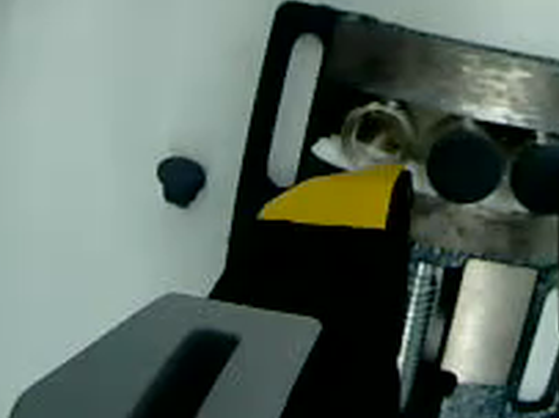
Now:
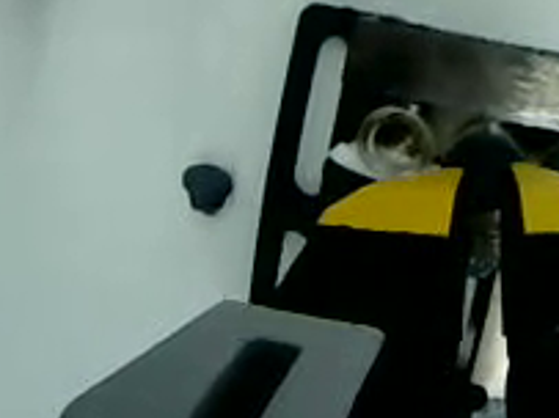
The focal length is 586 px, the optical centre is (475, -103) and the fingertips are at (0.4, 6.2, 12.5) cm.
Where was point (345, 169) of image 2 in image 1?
[327, 163]
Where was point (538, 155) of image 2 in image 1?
[513, 151]
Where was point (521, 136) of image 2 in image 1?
[496, 133]
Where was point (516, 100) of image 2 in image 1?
[489, 99]
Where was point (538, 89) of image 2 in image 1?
[511, 89]
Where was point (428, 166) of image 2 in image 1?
[398, 162]
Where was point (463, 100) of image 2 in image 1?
[439, 98]
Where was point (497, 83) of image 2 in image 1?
[471, 83]
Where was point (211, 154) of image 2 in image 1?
[184, 147]
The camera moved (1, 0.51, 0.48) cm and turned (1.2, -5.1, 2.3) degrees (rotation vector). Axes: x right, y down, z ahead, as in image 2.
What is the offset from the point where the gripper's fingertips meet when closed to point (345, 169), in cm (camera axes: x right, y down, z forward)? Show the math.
Match in image 1: (327, 163)
Lens distortion: large, but it has little effect on this depth
Without the rotation = (327, 163) rotated by (-1.2, 5.1, -2.3) degrees = (391, 178)
Parallax in x = 391 − 345 = 46 px
Pixels from centre = 391 − 475 = -84 px
Depth = (focal length × move right − pixels from centre × move ahead) ÷ parallax = (586 × 1 − (-84) × 0.48) ÷ 46 = (586 − (-40.32)) ÷ 46 = 626.32 ÷ 46 = 13.6 cm
Right of the camera ≈ -3.3 cm
Down from the camera ≈ 7.0 cm
Offset = (right, down, depth) − fingertips = (-3.3, 7.0, 13.6) − (0.4, 6.2, 12.5) = (-3.7, 0.8, 1.1) cm
Is that point where the fingertips would close? maybe
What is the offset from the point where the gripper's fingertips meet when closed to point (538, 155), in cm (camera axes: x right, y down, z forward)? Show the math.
Match in image 1: (513, 151)
Lens distortion: large, but it has little effect on this depth
Without the rotation = (513, 151) rotated by (-1.2, 5.1, -2.3) degrees = (577, 166)
Parallax in x = 577 − 538 = 39 px
Pixels from centre = 577 − 475 = 102 px
Depth = (focal length × move right − pixels from centre × move ahead) ÷ parallax = (586 × 1 − 102 × 0.48) ÷ 39 = (586 − 48.96) ÷ 39 = 537.04 ÷ 39 = 13.8 cm
Right of the camera ≈ 1.6 cm
Down from the camera ≈ 6.6 cm
Offset = (right, down, depth) − fingertips = (1.6, 6.6, 13.8) − (0.4, 6.2, 12.5) = (1.2, 0.4, 1.3) cm
Is that point where the fingertips would close? maybe
